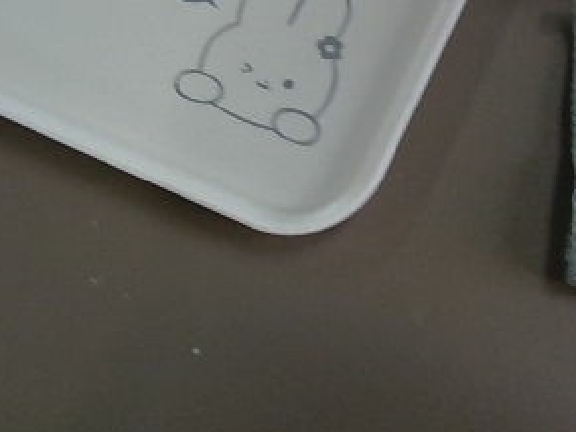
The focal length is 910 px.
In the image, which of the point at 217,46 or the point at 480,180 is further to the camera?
the point at 217,46

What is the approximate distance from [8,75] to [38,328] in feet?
0.32

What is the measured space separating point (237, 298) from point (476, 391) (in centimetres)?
8.8

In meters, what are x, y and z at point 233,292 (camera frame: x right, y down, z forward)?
(-0.019, 0.027, 0.328)

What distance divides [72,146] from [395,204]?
0.407ft

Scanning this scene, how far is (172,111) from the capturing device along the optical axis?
344 millimetres

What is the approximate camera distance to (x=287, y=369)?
32.0 centimetres

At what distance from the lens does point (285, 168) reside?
33.3 centimetres

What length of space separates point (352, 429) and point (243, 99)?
0.408 ft

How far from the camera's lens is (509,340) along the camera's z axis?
1.022 feet

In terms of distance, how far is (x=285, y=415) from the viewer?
317mm

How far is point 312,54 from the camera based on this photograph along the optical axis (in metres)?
0.34

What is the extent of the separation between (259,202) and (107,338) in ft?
0.24

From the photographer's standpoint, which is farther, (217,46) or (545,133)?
(217,46)

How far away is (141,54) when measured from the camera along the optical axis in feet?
1.15

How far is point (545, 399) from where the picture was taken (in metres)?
0.31

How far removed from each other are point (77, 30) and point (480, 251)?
0.18 metres

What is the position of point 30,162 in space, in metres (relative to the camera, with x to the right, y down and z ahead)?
(-0.097, -0.020, 0.348)

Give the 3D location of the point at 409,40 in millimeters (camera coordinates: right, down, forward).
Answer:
(45, -65, 334)

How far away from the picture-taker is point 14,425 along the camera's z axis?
0.33 m
